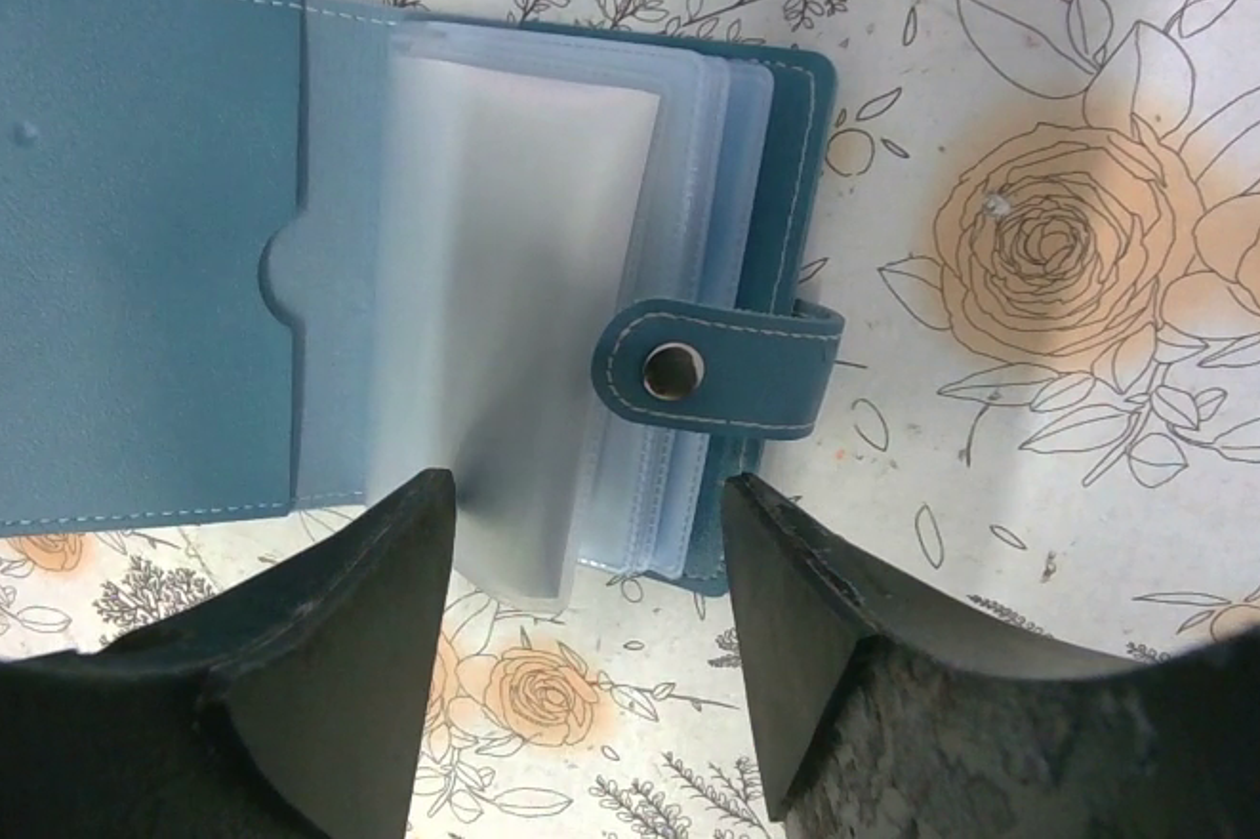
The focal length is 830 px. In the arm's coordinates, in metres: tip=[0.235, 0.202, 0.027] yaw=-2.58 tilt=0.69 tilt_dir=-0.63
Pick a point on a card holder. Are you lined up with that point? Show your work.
Card holder: at (159, 103)
Spot straight below the gripper: (586, 492)
Error right in the picture ~ -0.063 m
Error up in the picture ~ 0.067 m
Picture right, in the arm's axes = (cos(yaw), sin(yaw)) = (cos(-2.58), sin(-2.58)) = (-0.846, -0.533)
Picture up, in the arm's axes = (-sin(yaw), cos(yaw)) = (0.533, -0.846)
Move = error right * picture right + error up * picture up = -0.063 * (-0.846, -0.533) + 0.067 * (0.533, -0.846) = (0.089, -0.023) m
New position = tip + move = (0.235, 0.202) + (0.089, -0.023) = (0.324, 0.179) m
Length of the move = sqrt(0.089**2 + (-0.023)**2) = 0.092 m
Lined up (within 0.02 m)? 0.092 >= 0.02, so no
